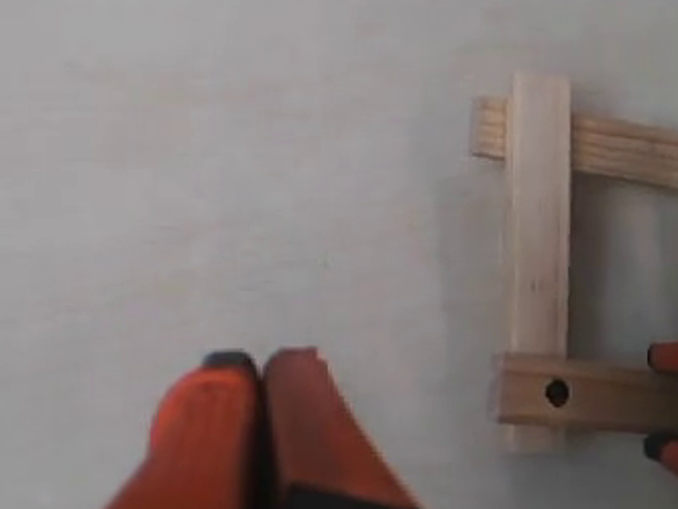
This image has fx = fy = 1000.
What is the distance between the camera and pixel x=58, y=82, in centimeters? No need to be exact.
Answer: About 30 centimetres.
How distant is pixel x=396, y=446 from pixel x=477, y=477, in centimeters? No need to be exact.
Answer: About 3 centimetres.
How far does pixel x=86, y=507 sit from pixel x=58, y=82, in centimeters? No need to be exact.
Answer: About 13 centimetres.
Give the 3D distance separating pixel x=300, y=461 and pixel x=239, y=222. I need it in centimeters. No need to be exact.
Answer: About 22 centimetres.
